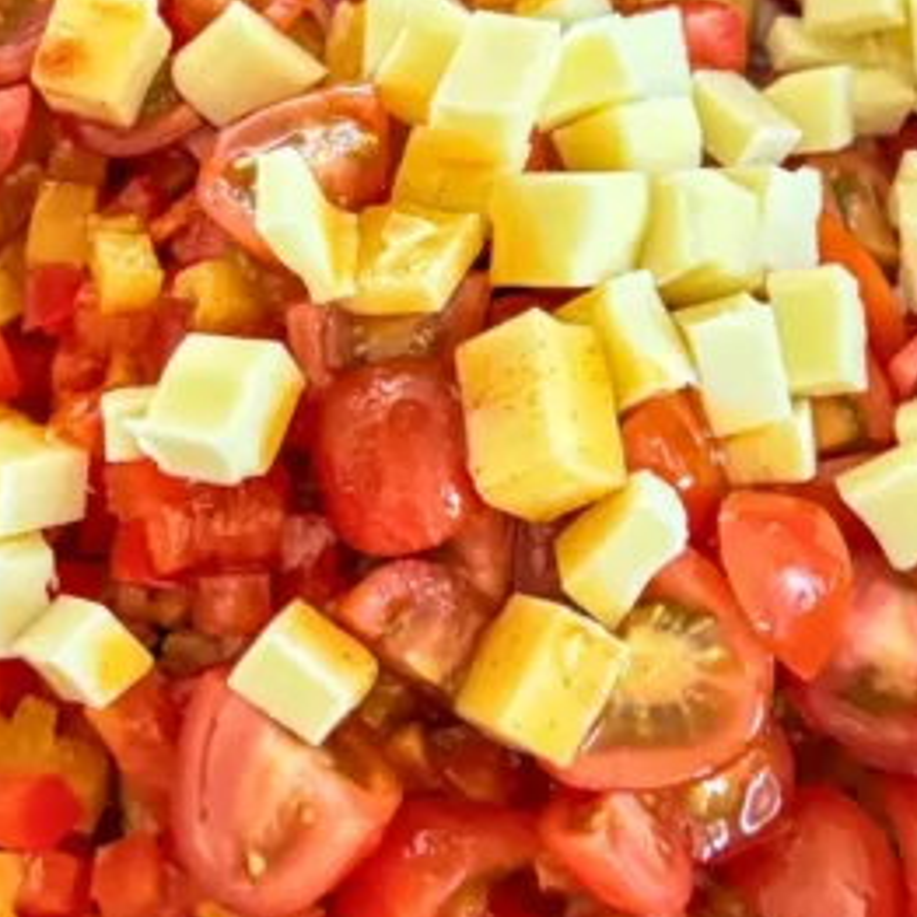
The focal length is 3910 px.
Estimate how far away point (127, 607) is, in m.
0.480
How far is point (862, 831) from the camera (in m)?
0.477
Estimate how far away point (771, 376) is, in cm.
47.7
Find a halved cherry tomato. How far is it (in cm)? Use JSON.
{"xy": [267, 810], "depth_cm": 45.5}
